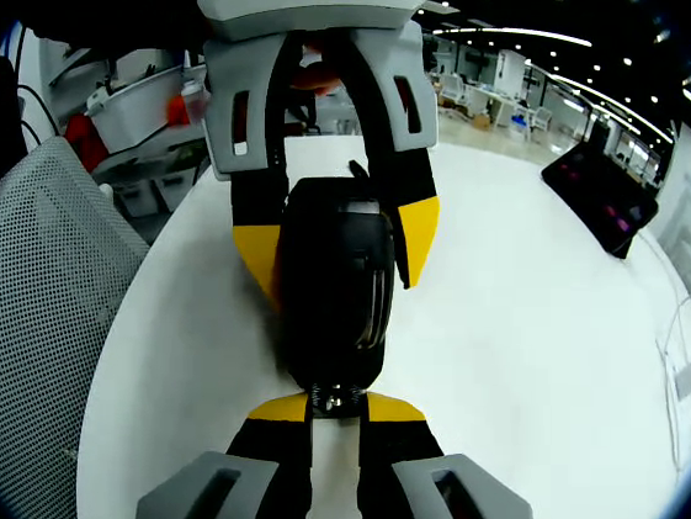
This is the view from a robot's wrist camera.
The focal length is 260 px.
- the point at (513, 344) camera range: 146 millimeters.
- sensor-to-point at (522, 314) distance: 164 millimeters.
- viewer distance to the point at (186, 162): 1248 millimeters.
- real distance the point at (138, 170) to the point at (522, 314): 1984 millimeters.
